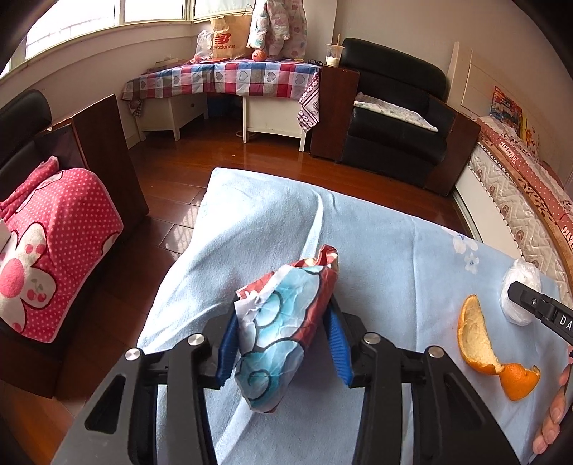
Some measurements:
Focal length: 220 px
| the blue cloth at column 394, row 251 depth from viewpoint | 16.1 centimeters |
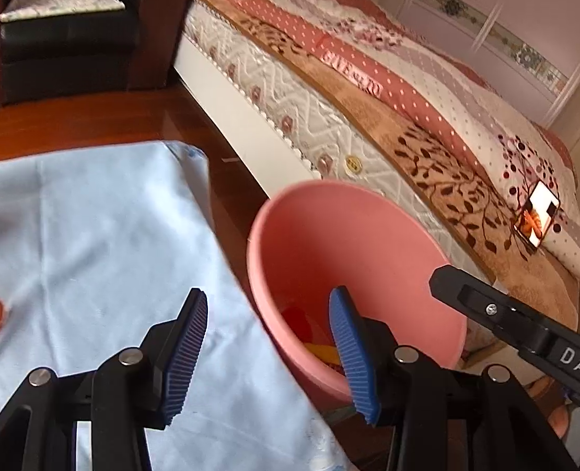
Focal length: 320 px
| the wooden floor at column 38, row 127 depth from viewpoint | 84.7 centimeters |
